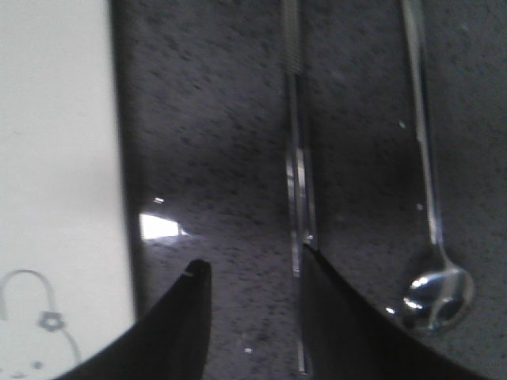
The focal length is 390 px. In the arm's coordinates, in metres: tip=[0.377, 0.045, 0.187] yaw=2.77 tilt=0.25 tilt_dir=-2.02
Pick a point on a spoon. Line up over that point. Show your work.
Spoon: at (437, 298)
Spot straight below the gripper: (256, 230)
Offset right in the picture ≈ 0.091 m
Offset up in the picture ≈ -0.039 m
Picture right, in the arm's axes = (cos(yaw), sin(yaw)) = (cos(2.77), sin(2.77)) = (-0.932, 0.363)
Picture up, in the arm's axes = (-sin(yaw), cos(yaw)) = (-0.363, -0.932)
Move = offset right * picture right + offset up * picture up = 0.091 * (-0.932, 0.363) + (-0.039) * (-0.363, -0.932) = (-0.071, 0.069) m
New position = tip + move = (0.377, 0.045) + (-0.071, 0.069) = (0.306, 0.114) m
Length of the move = sqrt((-0.071)^2 + 0.069^2) = 0.099 m
Already lined up (within 0.02 m)? 0.099 >= 0.02, so no
